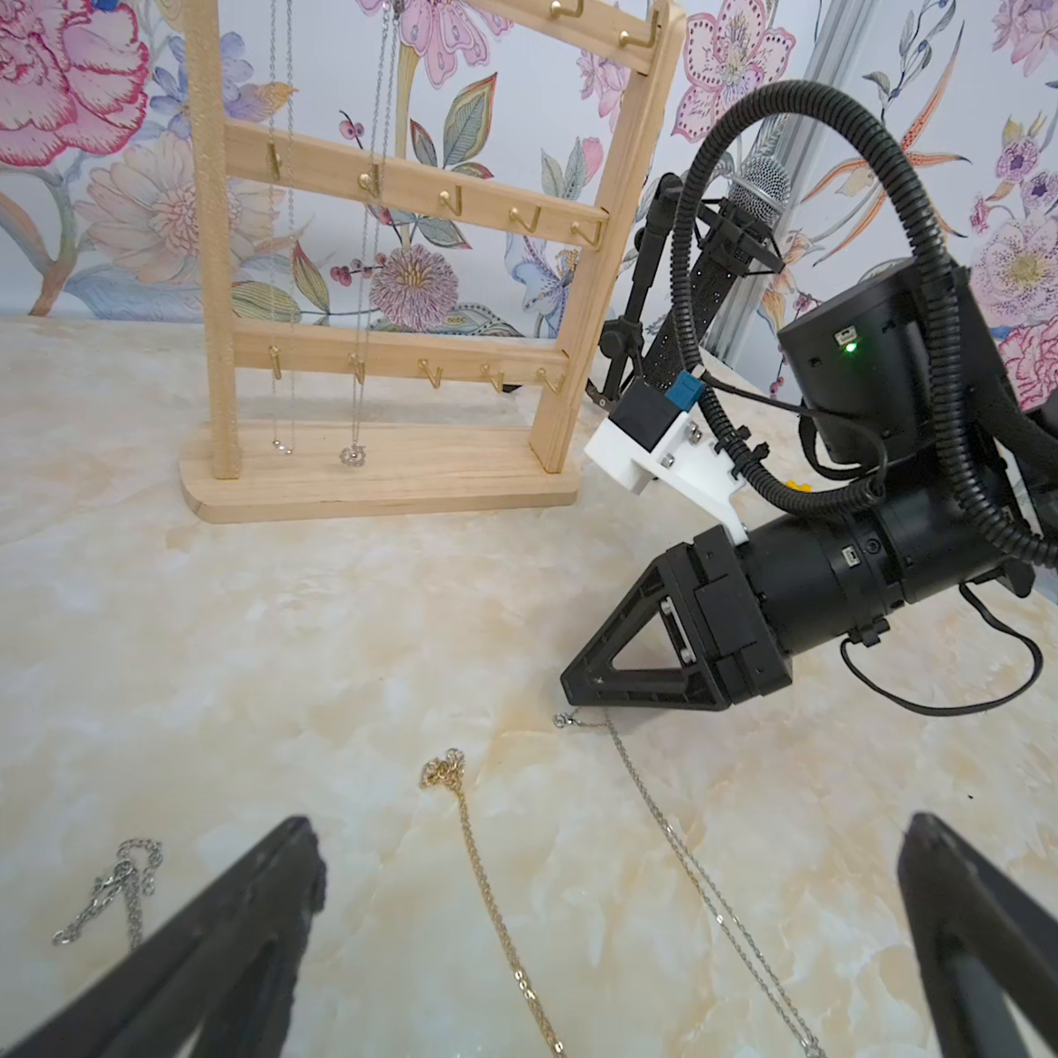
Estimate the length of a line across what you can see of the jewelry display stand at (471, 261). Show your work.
True size ≈ 22.4 cm
Endpoints: (200, 261), (622, 261)
Apparent size = 622 − 200 = 422 px
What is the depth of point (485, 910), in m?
0.222
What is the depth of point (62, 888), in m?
0.191
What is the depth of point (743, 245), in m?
0.481
